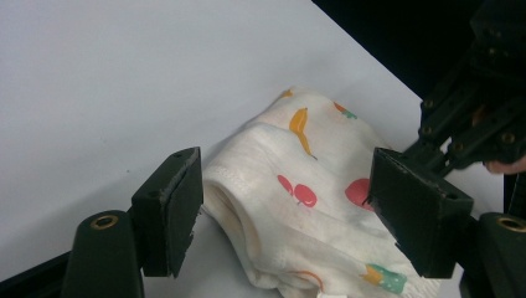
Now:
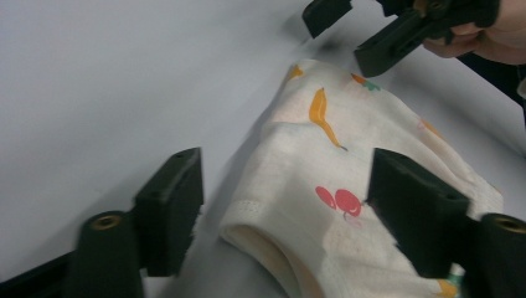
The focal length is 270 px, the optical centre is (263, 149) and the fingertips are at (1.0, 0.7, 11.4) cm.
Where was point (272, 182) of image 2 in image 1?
[241, 158]
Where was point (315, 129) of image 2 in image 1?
[292, 136]
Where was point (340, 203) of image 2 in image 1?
[298, 194]
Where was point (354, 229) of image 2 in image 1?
[302, 212]
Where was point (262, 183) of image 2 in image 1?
[232, 156]
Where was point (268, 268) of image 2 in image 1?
[223, 227]
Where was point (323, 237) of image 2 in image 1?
[273, 207]
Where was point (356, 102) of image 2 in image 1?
[334, 125]
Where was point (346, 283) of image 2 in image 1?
[283, 245]
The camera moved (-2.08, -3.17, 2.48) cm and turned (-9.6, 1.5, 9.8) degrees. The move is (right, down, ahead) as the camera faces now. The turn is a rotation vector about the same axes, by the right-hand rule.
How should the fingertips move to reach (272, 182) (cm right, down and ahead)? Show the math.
In image 1: (241, 158)
Lens distortion: small
With the camera's turn undone = (241, 158) rotated by (9.6, -1.5, -9.8) degrees = (232, 117)
Disparity in y = 117 - 182 = -65 px
Pixels from centre = 117 - 149 = -32 px
Depth = (focal length · move down - pixels from centre · move ahead) / disparity = (270 · (-3.17) - (-32) · 2.48) / (-65) = (-855.9 - (-79.36)) / (-65) = -776.54 / (-65) = 11.9 cm
Right of the camera = (x - centre x) · depth / focal length = (272 - 263) · 11.9 / 270 = 0.4 cm
Down from the camera = (y - centre y) · depth / focal length = (182 - 149) · 11.9 / 270 = 1.5 cm
From the fingertips = (right, down, depth) - fingertips = (0.4, 1.5, 11.9) - (1.0, 0.7, 11.4) = (-0.6, 0.8, 0.5) cm
Between the fingers? yes
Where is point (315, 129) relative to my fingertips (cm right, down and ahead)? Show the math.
In image 1: (292, 136)
Lens distortion: small
With the camera's turn undone = (292, 136) rotated by (9.6, -1.5, -9.8) degrees = (279, 86)
Disparity in y = 86 - 129 = -43 px
Pixels from centre = 86 - 149 = -63 px
Depth = (focal length · move down - pixels from centre · move ahead) / disparity = (270 · (-3.17) - (-63) · 2.48) / (-43) = (-855.9 - (-156.24)) / (-43) = -699.66 / (-43) = 16.3 cm
Right of the camera = (x - centre x) · depth / focal length = (315 - 263) · 16.3 / 270 = 3.1 cm
Down from the camera = (y - centre y) · depth / focal length = (129 - 149) · 16.3 / 270 = -1.2 cm
From the fingertips = (right, down, depth) - fingertips = (3.1, -1.2, 16.3) - (1.0, 0.7, 11.4) = (2.1, -1.9, 4.9) cm
Between the fingers? no
